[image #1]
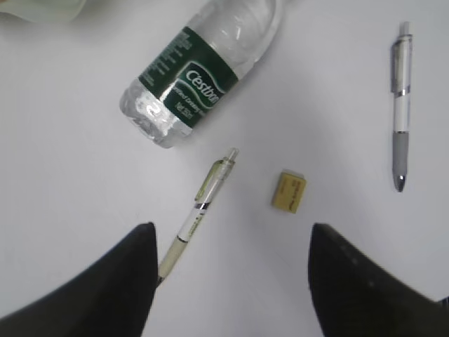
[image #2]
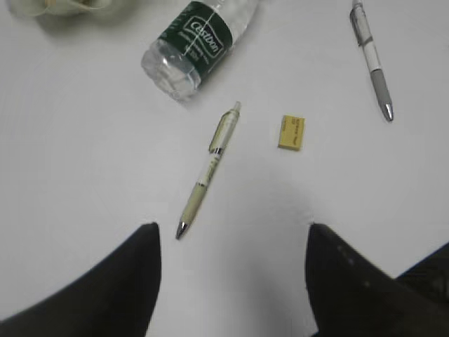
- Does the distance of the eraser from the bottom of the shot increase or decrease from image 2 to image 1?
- Decrease.
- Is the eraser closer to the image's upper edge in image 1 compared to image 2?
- No.
